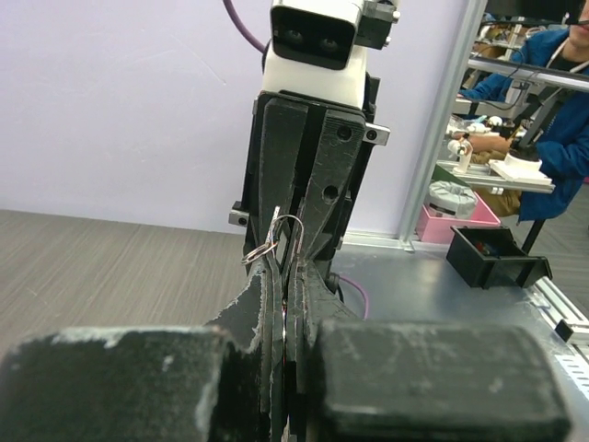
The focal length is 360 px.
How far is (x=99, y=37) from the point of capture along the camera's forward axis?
64.1 cm

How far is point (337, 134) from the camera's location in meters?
0.190

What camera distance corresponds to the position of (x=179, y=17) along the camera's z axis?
2.054 feet

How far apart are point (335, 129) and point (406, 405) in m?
0.171

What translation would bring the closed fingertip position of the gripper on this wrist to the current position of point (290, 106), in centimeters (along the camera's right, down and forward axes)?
(0.1, -7.9, 3.9)

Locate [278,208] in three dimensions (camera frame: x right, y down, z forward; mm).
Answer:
(-9, -8, 190)

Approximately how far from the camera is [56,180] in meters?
0.773

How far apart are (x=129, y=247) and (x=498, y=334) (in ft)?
2.518

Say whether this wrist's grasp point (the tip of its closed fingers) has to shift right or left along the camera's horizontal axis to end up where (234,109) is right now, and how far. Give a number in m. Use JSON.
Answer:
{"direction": "left", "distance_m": 0.115}

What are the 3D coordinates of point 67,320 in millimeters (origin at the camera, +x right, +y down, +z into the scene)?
(-343, 147, 538)

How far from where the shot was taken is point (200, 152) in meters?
0.740

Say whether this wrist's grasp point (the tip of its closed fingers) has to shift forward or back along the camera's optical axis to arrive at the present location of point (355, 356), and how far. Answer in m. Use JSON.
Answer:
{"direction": "back", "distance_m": 0.115}

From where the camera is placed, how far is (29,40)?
2.114 feet

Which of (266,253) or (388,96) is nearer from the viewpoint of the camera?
(266,253)

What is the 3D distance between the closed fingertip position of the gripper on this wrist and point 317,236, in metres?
0.047

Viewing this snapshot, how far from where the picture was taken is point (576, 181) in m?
1.267

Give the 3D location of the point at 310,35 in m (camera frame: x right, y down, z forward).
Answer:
(0.007, -0.092, 0.176)

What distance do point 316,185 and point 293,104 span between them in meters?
0.044

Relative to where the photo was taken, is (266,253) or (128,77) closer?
(266,253)

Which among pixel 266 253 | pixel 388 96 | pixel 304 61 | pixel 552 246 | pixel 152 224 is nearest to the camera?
pixel 266 253

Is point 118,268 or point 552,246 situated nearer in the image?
point 118,268

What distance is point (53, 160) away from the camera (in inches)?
29.56

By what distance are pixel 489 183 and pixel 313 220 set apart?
1.237 m

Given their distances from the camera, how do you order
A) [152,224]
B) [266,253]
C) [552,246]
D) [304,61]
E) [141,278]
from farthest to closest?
[552,246] → [152,224] → [141,278] → [304,61] → [266,253]

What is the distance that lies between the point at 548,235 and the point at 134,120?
2.889m

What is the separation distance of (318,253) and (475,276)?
0.602 metres

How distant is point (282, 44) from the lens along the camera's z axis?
186 mm
